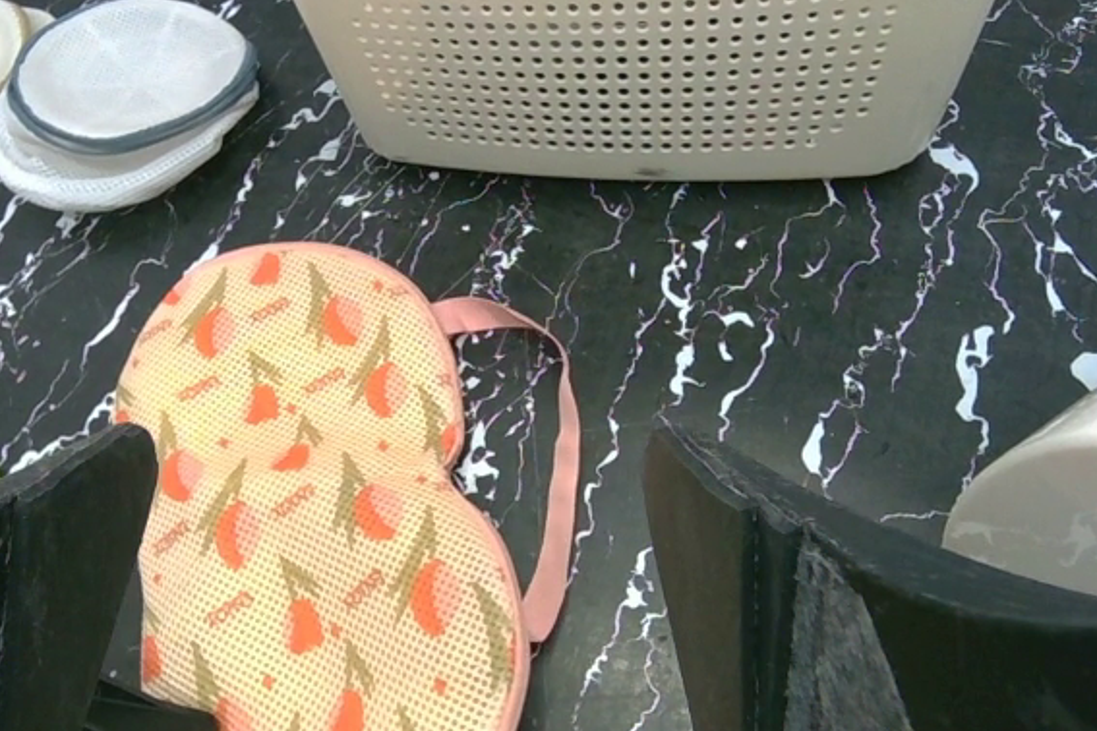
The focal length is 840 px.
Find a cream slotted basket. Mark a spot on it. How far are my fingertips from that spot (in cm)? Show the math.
Where the fingertips would meet: pixel (395, 441), depth ≈ 14.9 cm
Cream slotted basket: pixel (608, 26), depth ≈ 38.0 cm
Ahead = object depth - fingertip depth = 38.0 - 14.9 = 23.1 cm
Right of the fingertips ≈ 8.4 cm
Down from the fingertips ≈ -16.2 cm
Distance = √(ahead² + right² + down²) = √(23.1² + 8.4² + (-16.2)²) = 29.4 cm
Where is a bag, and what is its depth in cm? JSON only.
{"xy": [347, 627], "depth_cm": 34.7}
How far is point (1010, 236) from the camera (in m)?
0.417
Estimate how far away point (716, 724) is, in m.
0.113
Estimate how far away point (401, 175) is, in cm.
53.1
